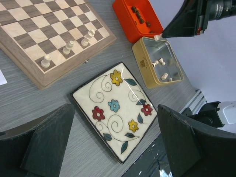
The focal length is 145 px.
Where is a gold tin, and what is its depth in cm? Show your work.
Location: (140, 59)
Endpoints: (149, 37), (166, 85)
Span in pixels = √((166 - 149)² + (85 - 37)²) = 51 px
True span ≈ 19.1 cm
Depth = focal length × true span / span in pixels = 145 × 19.1 / 51 = 54.3 cm
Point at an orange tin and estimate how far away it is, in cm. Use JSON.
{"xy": [124, 16], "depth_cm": 53.2}
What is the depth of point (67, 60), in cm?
34.2
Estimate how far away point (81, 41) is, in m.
0.379
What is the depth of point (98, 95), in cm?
37.5
